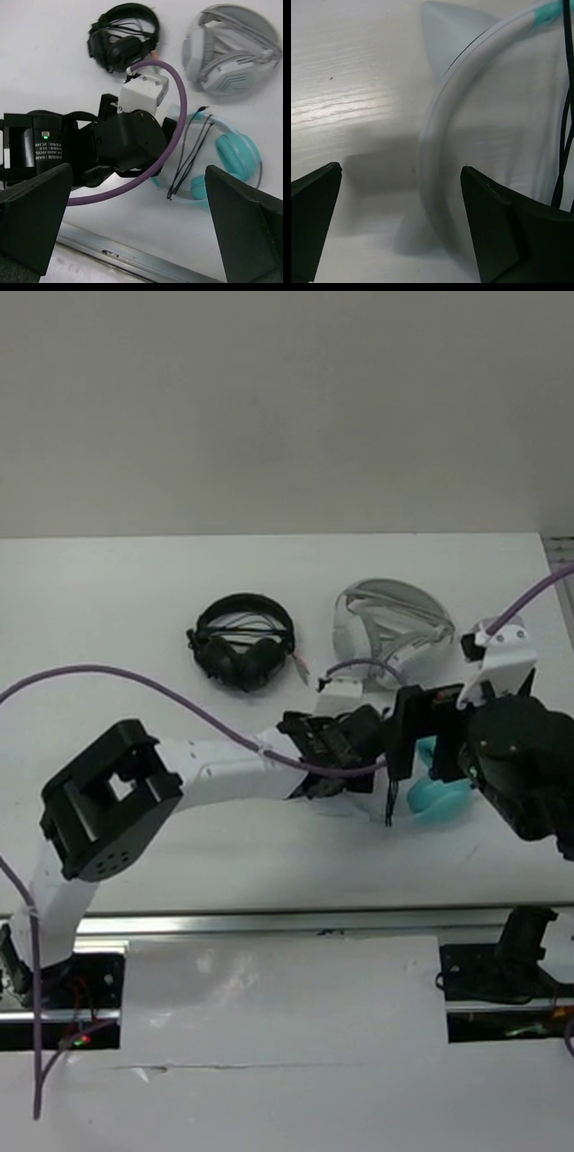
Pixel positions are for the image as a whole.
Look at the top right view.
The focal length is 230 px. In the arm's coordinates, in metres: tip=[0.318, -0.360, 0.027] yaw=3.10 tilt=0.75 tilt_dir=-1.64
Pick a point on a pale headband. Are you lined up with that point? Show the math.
Pale headband: at (435, 146)
Spot straight below the gripper: (399, 165)
Gap right in the picture ≈ 0.024 m
Gap up in the picture ≈ 0.013 m
Picture right, in the arm's axes = (cos(yaw), sin(yaw)) = (cos(3.10), sin(3.10)) = (-0.999, 0.042)
Picture up, in the arm's axes = (-sin(yaw), cos(yaw)) = (-0.042, -0.999)
Move = gap right × picture right + gap up × picture up = 0.024 × (-0.999, 0.042) + 0.013 × (-0.042, -0.999) = (-0.025, -0.012) m
Target = tip + move = (0.318, -0.360) + (-0.025, -0.012) = (0.293, -0.372) m
Length of the move = √((-0.025)² + (-0.012)²) = 0.028 m
Lined up (within 0.02 m)? 0.028 ≥ 0.02, so no
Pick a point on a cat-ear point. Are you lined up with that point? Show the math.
Cat-ear point: at (447, 36)
Spot straight below the gripper: (399, 165)
Gap right in the picture ≈ 0.030 m
Gap up in the picture ≈ 0.084 m
Picture right, in the arm's axes = (cos(yaw), sin(yaw)) = (cos(3.10), sin(3.10)) = (-0.999, 0.042)
Picture up, in the arm's axes = (-sin(yaw), cos(yaw)) = (-0.042, -0.999)
Move = gap right × picture right + gap up × picture up = 0.030 × (-0.999, 0.042) + 0.084 × (-0.042, -0.999) = (-0.033, -0.083) m
Target = tip + move = (0.318, -0.360) + (-0.033, -0.083) = (0.285, -0.443) m
Length of the move = √((-0.033)² + (-0.083)²) = 0.089 m
Lined up (within 0.02 m)? 0.089 ≥ 0.02, so no
